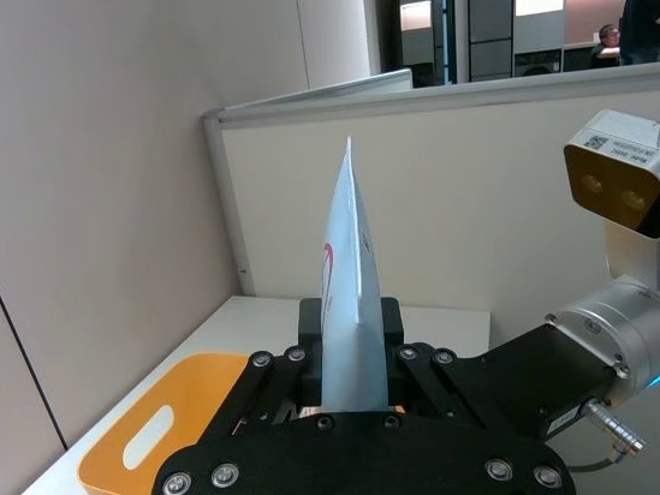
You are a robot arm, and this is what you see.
Pixel (529,41) lies at roughly 366.5 cm from the camera.
Measured in 3D, the distance from pixel (202,485) to pixel (225,0) is 86.7 cm.
In this image, the depth of pixel (202,485) is roughly 11.2 cm.
From the lens, pixel (189,298) is about 79.1 cm away.
The depth of pixel (225,0) is 81.7 cm.
Relative to the camera, pixel (483,256) sits at a depth of 75.3 cm.
In the depth comparison of pixel (174,16) and pixel (9,448), the closer one is pixel (9,448).
Measured point to point, pixel (529,41) and pixel (9,448) are 411.5 cm apart.
